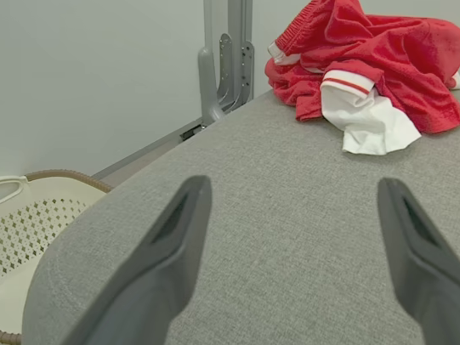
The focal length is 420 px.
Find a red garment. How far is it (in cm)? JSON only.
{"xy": [403, 51], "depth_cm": 38.6}
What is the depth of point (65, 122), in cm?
69.3
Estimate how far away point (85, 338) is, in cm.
6.4
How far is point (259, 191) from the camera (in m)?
0.319
